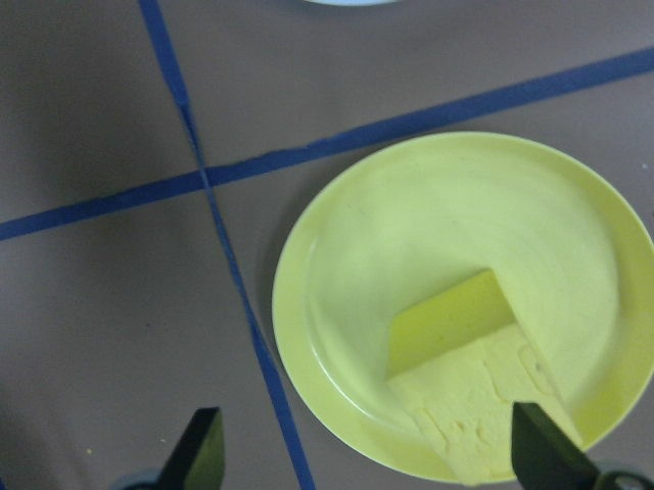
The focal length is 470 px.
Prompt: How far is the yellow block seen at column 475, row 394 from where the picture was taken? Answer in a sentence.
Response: The depth of the yellow block seen at column 475, row 394 is 200 mm.

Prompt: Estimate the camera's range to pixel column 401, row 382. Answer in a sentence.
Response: In camera coordinates, pixel column 401, row 382 has a depth of 206 mm.

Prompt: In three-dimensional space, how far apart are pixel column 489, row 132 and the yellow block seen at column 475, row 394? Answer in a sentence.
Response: In the real scene, pixel column 489, row 132 and the yellow block seen at column 475, row 394 are separated by 122 mm, point to point.

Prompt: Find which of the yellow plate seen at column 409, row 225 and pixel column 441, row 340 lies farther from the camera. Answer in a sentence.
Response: Of the yellow plate seen at column 409, row 225 and pixel column 441, row 340, the more remote from the camera is the yellow plate seen at column 409, row 225.

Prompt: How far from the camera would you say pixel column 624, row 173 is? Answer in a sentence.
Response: The scene depth at pixel column 624, row 173 is 225 mm.

